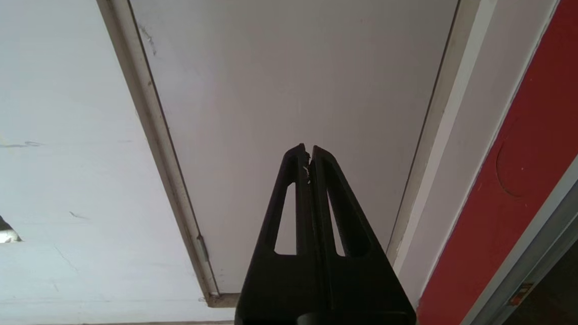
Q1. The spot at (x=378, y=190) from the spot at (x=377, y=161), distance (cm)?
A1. 9.1

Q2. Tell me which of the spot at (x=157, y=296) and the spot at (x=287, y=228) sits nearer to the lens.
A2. spot at (x=287, y=228)

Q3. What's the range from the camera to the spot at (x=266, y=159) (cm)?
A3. 70.0

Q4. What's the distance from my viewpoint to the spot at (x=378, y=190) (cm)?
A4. 77.2

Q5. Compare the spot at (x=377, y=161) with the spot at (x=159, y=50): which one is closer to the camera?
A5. spot at (x=159, y=50)

